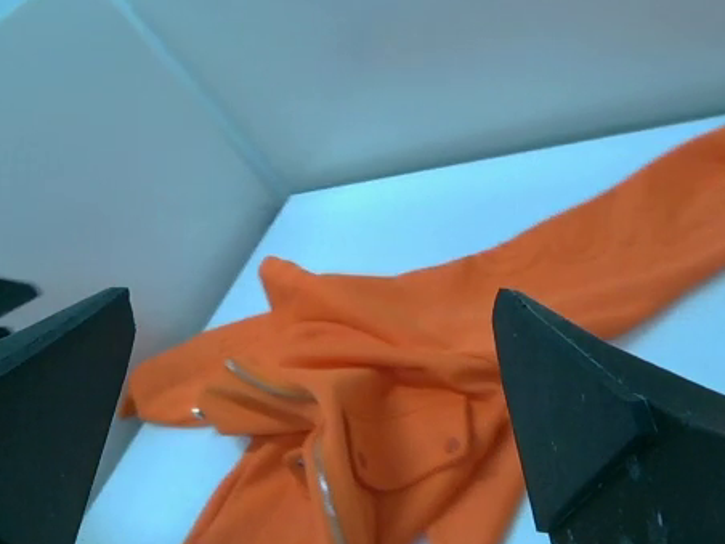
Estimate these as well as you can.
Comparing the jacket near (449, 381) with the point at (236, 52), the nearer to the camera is the jacket near (449, 381).
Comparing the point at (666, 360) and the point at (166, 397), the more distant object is the point at (166, 397).
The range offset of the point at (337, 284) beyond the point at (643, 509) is 69.0 cm.
